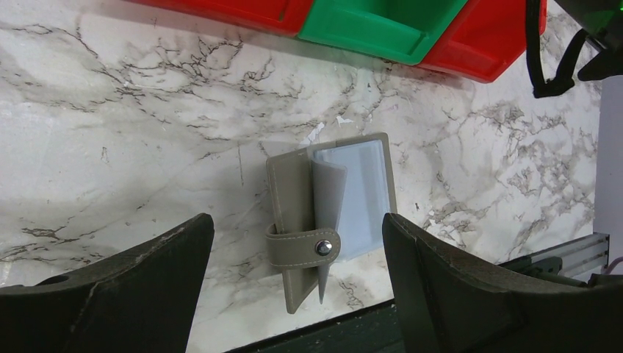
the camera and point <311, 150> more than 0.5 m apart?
no
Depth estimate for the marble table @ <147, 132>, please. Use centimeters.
about 19.7 cm
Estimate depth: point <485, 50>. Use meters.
about 0.337 m
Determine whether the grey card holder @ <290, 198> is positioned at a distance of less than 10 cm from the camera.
no
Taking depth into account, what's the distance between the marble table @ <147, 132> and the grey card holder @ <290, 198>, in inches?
about 3.9 in
